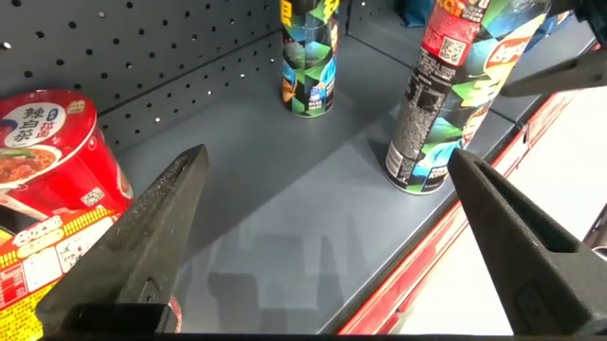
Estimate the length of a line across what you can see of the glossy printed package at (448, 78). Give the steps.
Actual size: about 6.6 cm
Edges: (418, 60), (490, 104)
Size in pixels = sqrt((490 - 418)^2 + (104 - 60)^2) = 84 px
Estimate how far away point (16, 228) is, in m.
0.289
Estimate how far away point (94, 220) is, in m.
0.179
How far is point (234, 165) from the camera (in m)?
0.341
